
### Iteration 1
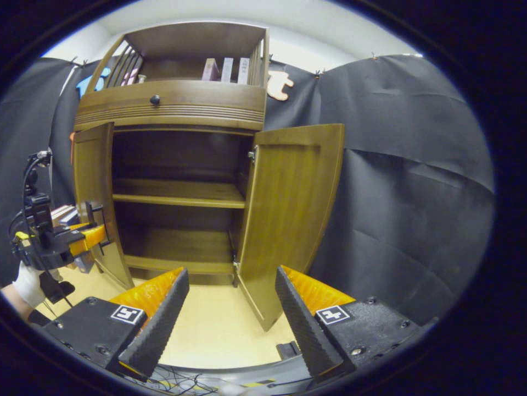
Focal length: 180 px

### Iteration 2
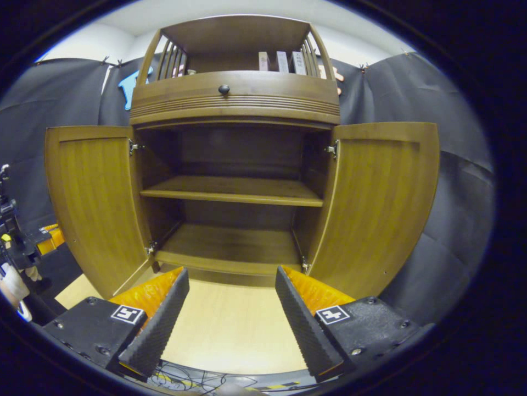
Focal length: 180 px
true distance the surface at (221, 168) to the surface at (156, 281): 28.7 inches
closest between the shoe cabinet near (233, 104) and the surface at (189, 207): the shoe cabinet near (233, 104)
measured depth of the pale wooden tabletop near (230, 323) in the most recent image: 15.1 inches
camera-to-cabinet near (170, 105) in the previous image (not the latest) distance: 13.3 inches
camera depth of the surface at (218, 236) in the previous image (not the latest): 32.1 inches
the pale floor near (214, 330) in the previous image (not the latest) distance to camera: 14.3 inches
